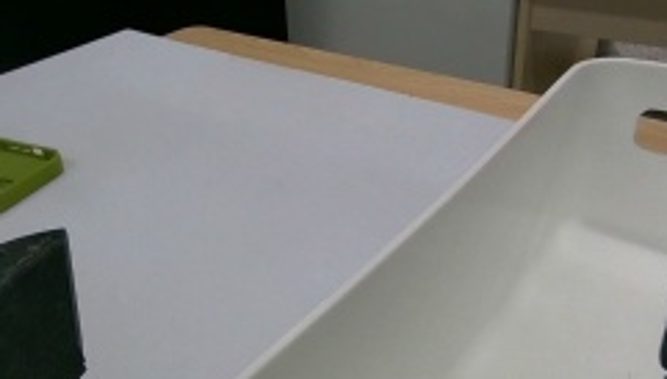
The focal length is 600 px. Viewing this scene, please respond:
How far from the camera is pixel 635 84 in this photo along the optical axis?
0.281 meters

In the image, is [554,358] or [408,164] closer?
[554,358]

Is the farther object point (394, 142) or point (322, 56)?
point (322, 56)

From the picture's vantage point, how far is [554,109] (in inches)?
10.50

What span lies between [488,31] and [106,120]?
1.258 m

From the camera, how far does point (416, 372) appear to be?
0.220m

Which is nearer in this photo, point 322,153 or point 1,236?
point 1,236

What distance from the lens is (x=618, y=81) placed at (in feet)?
0.931

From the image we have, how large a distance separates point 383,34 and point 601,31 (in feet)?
1.919

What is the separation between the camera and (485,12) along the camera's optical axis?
5.059ft

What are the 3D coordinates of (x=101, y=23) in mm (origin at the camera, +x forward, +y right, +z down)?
(1380, -536, -383)

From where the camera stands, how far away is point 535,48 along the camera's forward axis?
1.602m

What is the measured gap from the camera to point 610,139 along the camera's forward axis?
29.8 cm

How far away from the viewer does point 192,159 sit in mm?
432

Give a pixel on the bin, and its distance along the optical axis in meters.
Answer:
(502,336), 0.266 meters

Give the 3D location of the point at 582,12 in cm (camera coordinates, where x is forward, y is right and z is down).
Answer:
(143.0, 58.0, -41.2)

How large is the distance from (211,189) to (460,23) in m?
1.340

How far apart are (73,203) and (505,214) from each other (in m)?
0.281
